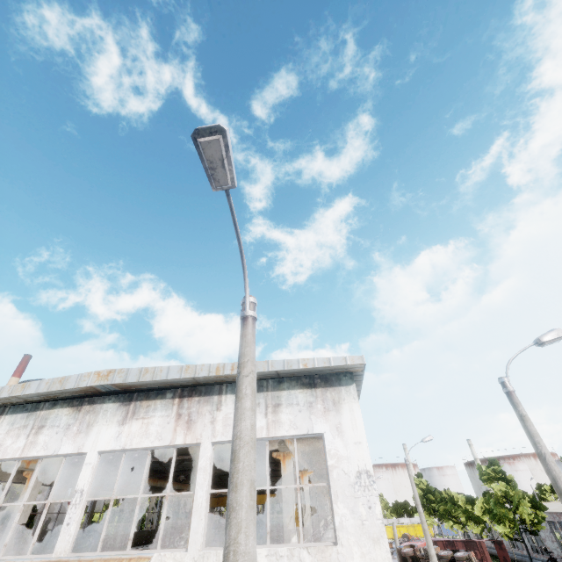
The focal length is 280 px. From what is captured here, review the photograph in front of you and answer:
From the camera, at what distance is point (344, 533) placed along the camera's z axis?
7434 mm

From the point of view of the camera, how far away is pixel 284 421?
368 inches

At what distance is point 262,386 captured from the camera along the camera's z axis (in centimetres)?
1022

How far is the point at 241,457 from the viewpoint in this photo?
3275 millimetres

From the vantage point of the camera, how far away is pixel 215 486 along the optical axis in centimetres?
4069

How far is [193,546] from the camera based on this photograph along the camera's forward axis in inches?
305

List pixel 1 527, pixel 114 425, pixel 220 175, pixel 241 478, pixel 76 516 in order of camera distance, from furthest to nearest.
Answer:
pixel 1 527, pixel 114 425, pixel 76 516, pixel 220 175, pixel 241 478

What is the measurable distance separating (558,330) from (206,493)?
12151mm

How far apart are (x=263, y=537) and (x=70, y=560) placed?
58891 millimetres

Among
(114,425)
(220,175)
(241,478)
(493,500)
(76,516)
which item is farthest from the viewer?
(493,500)

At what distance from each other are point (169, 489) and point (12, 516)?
10277 millimetres

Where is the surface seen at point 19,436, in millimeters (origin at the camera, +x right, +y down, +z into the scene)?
(-9754, 5820, 10492)

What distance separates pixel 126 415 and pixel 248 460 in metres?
9.28

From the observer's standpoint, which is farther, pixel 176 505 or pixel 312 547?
pixel 176 505

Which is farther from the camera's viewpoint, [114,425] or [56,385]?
[56,385]

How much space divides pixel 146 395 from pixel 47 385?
396cm

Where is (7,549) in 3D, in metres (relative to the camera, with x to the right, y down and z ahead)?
(-11.67, 11.45, 11.99)

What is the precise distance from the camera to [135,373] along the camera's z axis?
10672 mm

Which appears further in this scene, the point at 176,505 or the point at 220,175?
the point at 176,505

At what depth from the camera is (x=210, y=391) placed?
34.2ft

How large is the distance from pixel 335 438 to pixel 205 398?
4752mm

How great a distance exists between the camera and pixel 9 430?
10711 millimetres

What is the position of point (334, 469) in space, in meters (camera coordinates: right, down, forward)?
(1.58, 5.59, 8.34)
